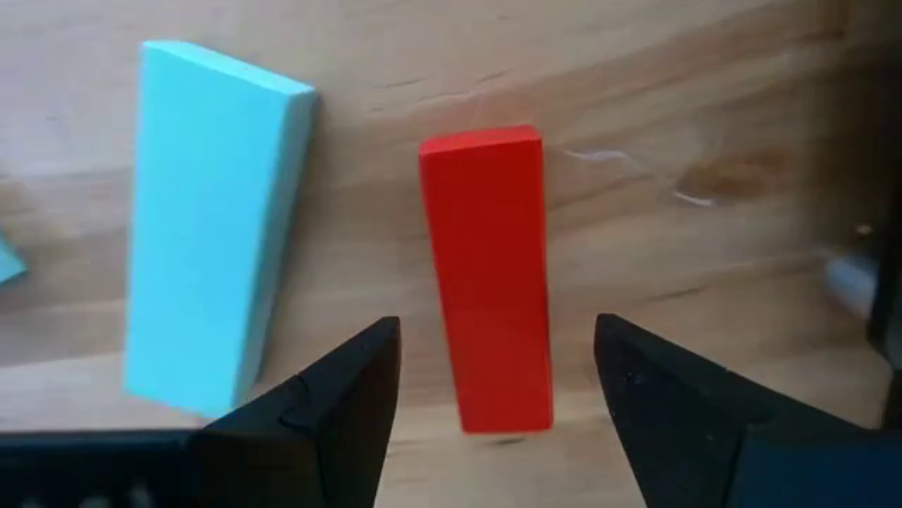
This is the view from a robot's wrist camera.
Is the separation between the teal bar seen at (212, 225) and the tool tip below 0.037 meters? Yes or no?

No

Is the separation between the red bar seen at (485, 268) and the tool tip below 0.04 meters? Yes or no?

Yes

